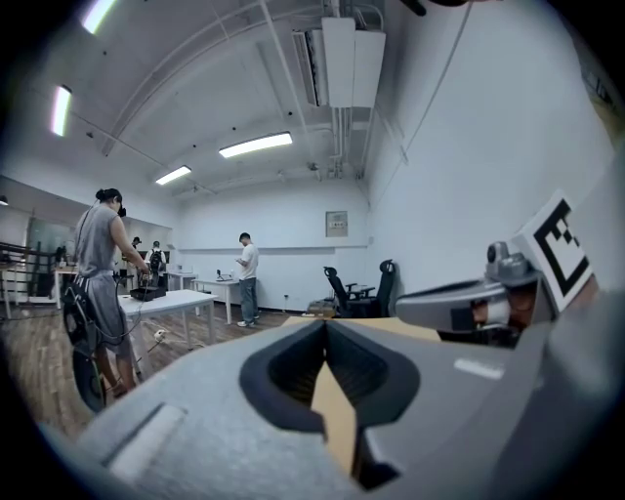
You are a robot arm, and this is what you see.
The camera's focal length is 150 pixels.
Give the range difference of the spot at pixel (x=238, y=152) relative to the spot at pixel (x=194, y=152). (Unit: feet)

-1.0 feet, approximately.

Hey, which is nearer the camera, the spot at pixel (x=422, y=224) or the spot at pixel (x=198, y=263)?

Closer: the spot at pixel (x=422, y=224)

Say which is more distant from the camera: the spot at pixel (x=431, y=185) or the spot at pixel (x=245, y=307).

The spot at pixel (x=245, y=307) is the farther one.

